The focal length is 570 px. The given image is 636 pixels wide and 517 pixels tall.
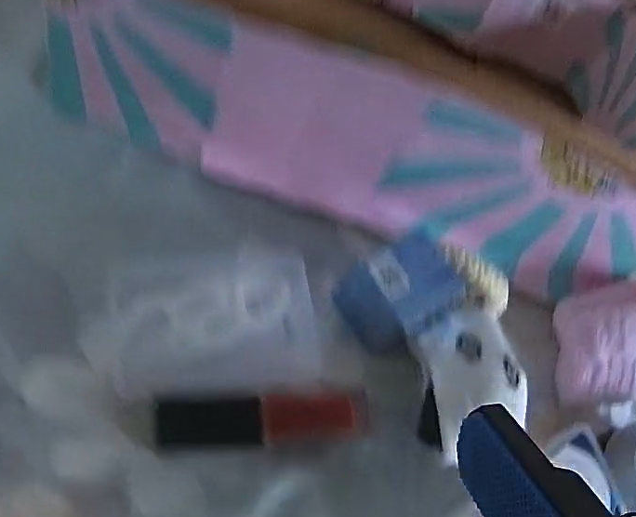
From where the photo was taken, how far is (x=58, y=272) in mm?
209

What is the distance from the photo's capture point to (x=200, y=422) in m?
0.20

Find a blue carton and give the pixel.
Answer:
[391,289]

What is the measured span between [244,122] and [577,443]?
20.8cm

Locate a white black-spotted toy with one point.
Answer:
(475,364)

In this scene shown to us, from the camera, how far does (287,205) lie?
0.26 m

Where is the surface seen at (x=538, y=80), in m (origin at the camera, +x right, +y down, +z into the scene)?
(0.158, -0.122, 0.365)

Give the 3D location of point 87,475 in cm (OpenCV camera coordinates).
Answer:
(-7.8, 7.6, 17.7)

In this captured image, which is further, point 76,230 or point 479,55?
point 479,55

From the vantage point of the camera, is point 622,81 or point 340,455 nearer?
point 340,455

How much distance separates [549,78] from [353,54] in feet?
0.77

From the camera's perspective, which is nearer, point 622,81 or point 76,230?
point 76,230

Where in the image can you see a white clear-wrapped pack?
(219, 317)

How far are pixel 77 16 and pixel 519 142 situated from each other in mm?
186

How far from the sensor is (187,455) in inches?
7.56

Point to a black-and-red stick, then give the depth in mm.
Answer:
[257, 419], 205 mm

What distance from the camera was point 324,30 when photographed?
0.20m

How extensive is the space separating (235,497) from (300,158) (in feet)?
0.47

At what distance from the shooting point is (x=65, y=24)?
0.672 ft

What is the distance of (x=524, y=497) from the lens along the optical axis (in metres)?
0.09

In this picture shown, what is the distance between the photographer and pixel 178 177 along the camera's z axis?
24.6 cm
